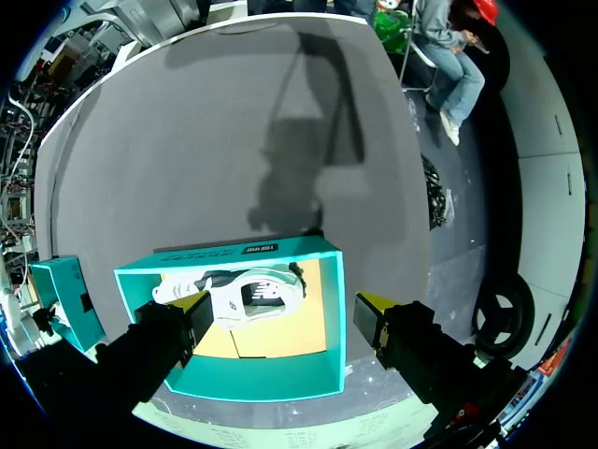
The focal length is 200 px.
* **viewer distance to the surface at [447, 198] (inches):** 48.1
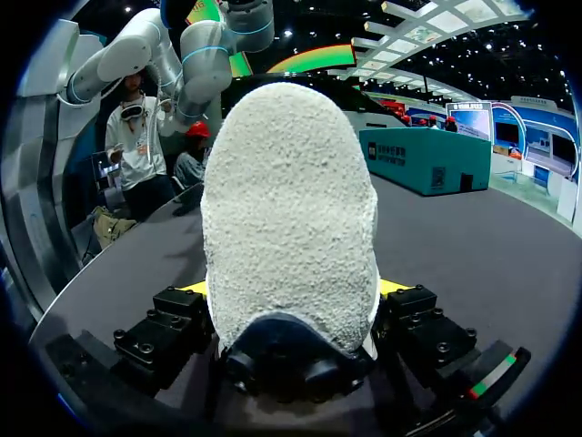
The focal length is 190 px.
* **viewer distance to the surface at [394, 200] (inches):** 12.8
